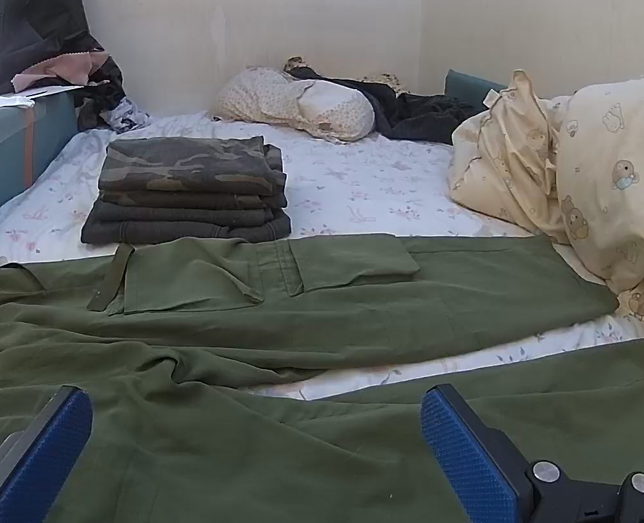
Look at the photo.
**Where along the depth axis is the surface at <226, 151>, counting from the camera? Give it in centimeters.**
Around 61.2 cm.

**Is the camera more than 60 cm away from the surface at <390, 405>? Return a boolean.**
False

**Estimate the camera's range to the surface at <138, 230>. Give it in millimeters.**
Around 528 mm.

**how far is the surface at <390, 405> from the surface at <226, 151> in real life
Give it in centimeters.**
Around 46.4 cm.

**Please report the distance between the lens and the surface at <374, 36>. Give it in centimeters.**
Around 159.2 cm.

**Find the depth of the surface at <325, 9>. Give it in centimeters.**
Around 147.0 cm.

